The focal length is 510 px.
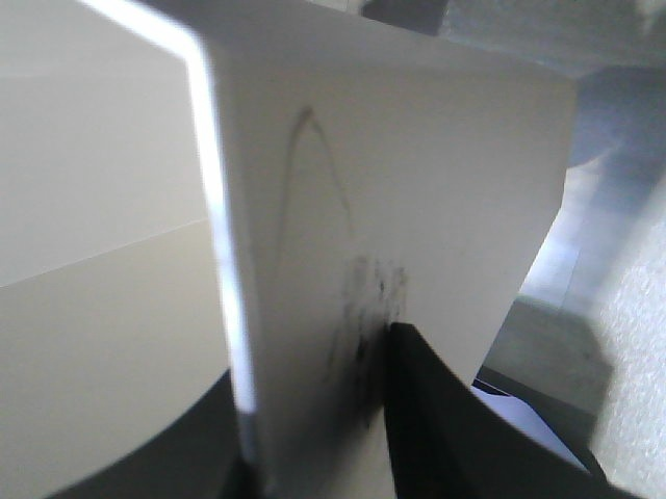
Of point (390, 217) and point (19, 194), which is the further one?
point (19, 194)

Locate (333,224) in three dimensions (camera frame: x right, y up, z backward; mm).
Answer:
(0, 2, -93)

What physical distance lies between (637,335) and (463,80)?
67.8cm

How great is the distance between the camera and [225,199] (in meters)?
0.069

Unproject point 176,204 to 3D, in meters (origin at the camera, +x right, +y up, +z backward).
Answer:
(-0.135, 0.024, -0.437)

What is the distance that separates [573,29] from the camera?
0.598m

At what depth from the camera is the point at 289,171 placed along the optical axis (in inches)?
3.14

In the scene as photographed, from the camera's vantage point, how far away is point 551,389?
743 millimetres

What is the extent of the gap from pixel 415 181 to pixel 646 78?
0.677 m

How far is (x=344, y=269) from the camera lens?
0.099 meters

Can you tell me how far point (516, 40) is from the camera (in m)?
0.701

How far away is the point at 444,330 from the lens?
0.161 m

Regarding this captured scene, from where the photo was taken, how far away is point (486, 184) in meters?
0.170

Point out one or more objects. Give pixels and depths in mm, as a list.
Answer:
- bin wall (416,208): 123 mm

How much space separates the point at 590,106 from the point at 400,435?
2.242 feet

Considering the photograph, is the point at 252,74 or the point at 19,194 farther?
the point at 19,194

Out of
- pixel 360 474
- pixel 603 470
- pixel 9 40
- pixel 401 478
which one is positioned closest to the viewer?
pixel 401 478

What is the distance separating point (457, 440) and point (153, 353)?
0.868 ft
